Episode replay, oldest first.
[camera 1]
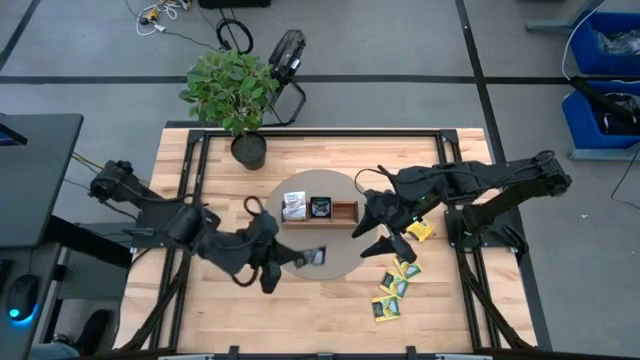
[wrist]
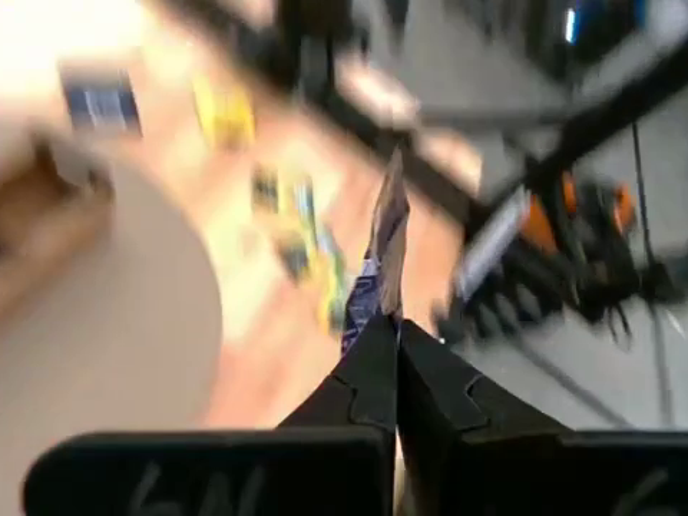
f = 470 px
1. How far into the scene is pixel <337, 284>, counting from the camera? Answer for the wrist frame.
52.8 cm
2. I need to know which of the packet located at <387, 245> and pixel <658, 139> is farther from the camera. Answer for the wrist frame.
Pixel <658, 139>
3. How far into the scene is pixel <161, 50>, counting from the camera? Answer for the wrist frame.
56.5 cm
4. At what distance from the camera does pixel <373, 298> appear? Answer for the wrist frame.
12.0 cm
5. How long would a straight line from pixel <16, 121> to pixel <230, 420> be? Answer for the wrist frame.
33.9 cm
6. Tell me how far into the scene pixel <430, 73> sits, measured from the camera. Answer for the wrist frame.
272.4 cm
